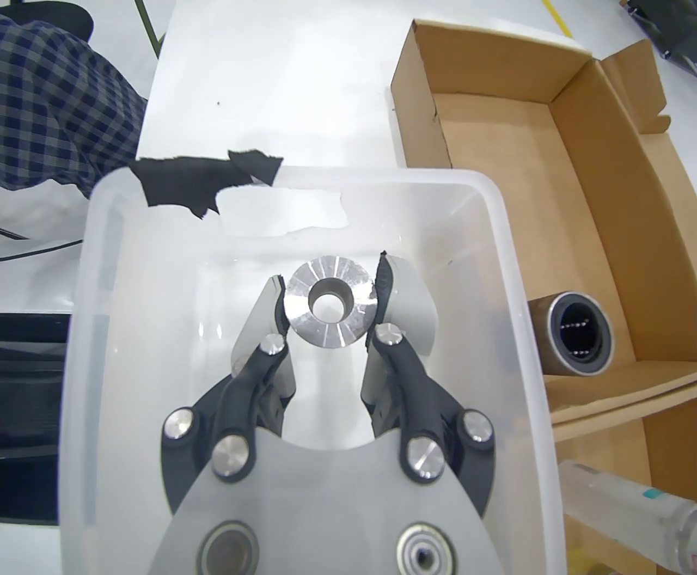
So is point (220, 531) further from the camera than 80 mm, would you say?
Answer:
no
What's the z-distance of point (109, 209) from the camera? (Unit: mm) Digits only.
Answer:
115
how far away is point (323, 48) from the camera in this shot
(Unit: mm) Digits only.
Answer:
282
